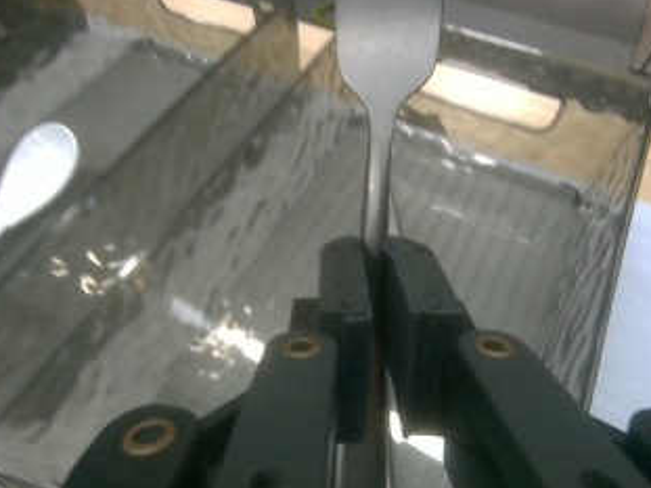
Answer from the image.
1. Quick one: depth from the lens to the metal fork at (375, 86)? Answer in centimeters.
8.9 cm
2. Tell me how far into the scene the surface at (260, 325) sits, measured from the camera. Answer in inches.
9.1 in
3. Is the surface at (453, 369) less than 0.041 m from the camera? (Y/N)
N
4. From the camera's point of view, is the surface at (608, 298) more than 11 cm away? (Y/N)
Y
